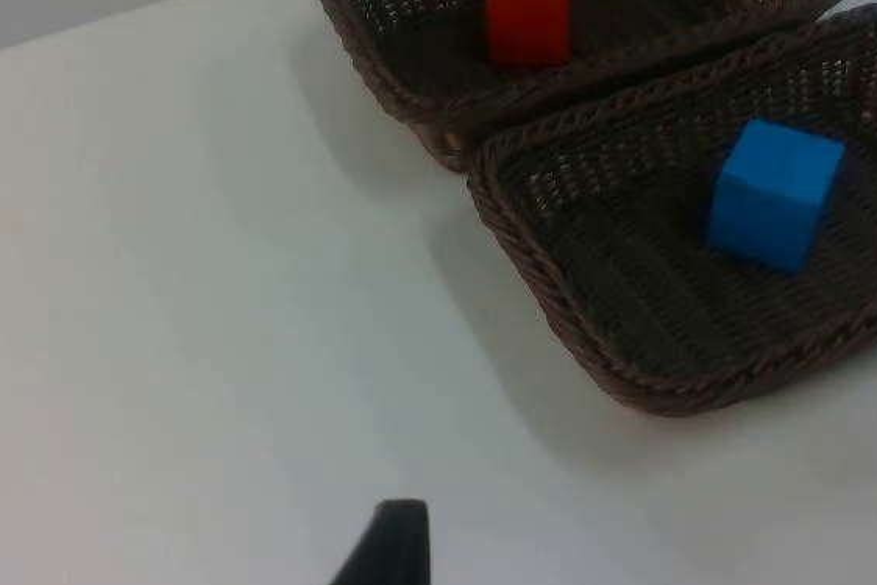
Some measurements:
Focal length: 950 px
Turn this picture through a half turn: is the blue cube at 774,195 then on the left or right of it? left
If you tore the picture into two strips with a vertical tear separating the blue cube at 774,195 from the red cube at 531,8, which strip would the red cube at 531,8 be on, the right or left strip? left
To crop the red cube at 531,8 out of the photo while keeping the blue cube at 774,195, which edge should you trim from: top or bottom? top
